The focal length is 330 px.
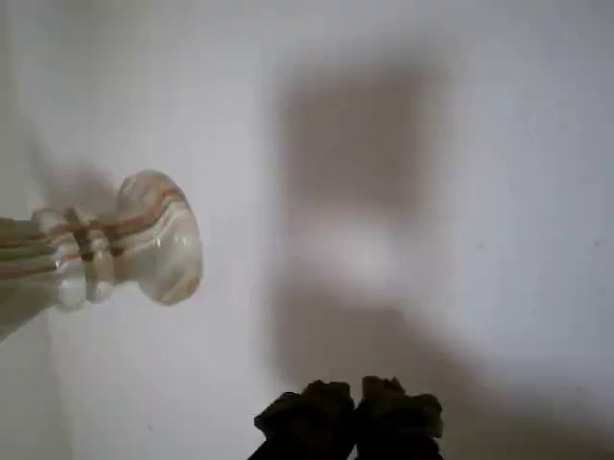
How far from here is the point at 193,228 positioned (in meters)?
0.140

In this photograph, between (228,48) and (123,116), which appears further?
(123,116)

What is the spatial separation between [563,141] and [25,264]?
15.8cm

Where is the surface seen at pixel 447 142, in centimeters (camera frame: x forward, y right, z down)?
(8.9, 4.5, -2.9)

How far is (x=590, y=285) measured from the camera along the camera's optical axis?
7.9cm

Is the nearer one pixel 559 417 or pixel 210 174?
pixel 559 417

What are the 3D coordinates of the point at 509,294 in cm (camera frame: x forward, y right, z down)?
(8.9, 6.1, 1.1)

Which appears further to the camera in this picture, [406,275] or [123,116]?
[123,116]

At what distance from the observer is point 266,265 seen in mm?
130

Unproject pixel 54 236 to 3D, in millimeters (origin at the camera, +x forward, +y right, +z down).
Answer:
(118, -80, -5)

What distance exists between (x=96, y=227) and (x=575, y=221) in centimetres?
14.9

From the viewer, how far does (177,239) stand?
0.459 feet

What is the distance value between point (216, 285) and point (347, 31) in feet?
0.348

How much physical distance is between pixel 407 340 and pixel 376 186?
4.9cm

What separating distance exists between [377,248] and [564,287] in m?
0.046

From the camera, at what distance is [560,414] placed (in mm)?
89

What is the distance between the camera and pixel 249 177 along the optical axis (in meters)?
0.125

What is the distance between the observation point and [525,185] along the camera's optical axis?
0.270 feet

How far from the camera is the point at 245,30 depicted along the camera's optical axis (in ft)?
0.371

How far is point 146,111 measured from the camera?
0.153m
